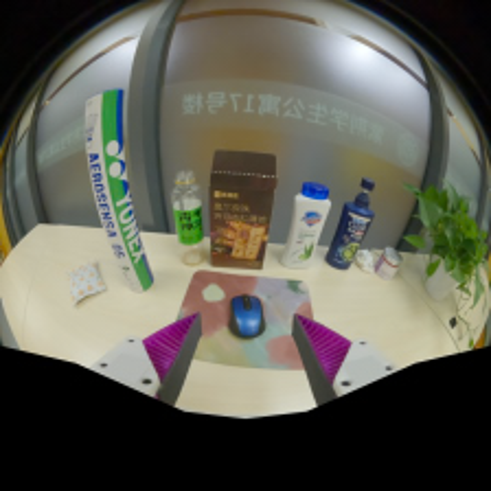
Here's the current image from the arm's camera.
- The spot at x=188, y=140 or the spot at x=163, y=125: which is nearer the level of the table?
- the spot at x=188, y=140
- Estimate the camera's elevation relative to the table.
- 314 millimeters
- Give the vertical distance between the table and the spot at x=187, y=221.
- 120 millimeters
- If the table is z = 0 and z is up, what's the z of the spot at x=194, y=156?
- 210 millimeters
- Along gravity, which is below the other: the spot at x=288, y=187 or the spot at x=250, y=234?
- the spot at x=250, y=234
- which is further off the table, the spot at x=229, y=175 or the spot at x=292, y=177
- the spot at x=229, y=175
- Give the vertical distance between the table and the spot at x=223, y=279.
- 0 millimeters
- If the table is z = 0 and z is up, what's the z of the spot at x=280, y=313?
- 0 millimeters
